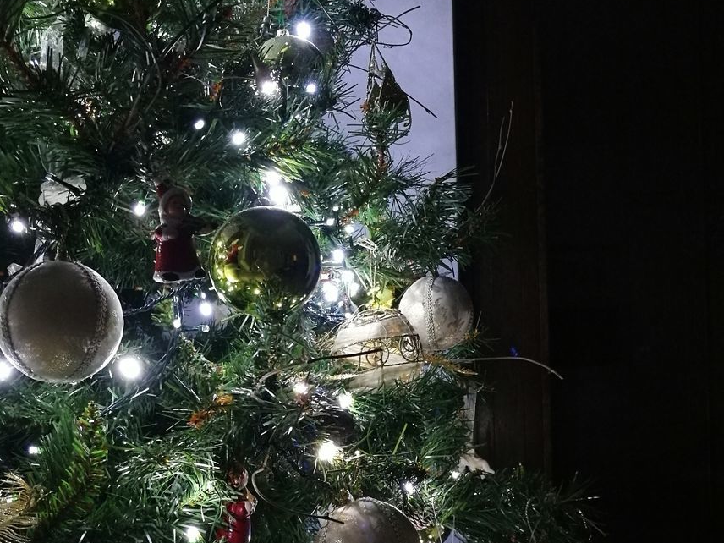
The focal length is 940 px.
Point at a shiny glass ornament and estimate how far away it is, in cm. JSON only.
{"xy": [265, 260], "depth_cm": 60.9}
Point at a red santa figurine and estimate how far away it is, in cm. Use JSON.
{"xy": [176, 237], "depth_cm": 63.0}
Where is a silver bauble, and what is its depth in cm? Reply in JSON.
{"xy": [58, 322], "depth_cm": 55.6}
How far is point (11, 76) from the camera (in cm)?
55.8
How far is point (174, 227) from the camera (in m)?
0.630
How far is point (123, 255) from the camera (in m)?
0.724
